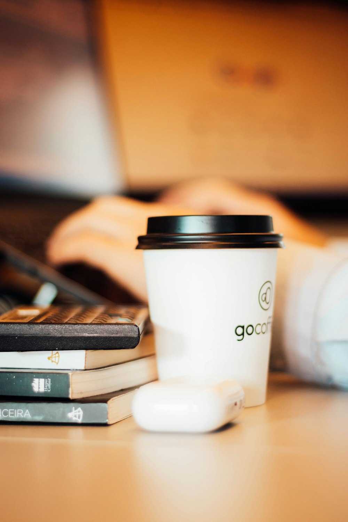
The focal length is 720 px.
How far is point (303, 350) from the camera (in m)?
0.47
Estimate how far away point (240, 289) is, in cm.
41.2
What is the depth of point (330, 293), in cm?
45.1
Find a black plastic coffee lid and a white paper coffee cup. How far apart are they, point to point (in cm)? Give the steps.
Black plastic coffee lid: at (210, 232), depth ≈ 40.3 cm
White paper coffee cup: at (212, 296), depth ≈ 41.0 cm
Gap in the image plane ≈ 3.6 cm
Depth gap = 41.0 − 40.3 = 0.7 cm
Straight-line distance = √(gap in the image plane² + depth gap²) = √(3.6² + 0.7²) = 3.7 cm
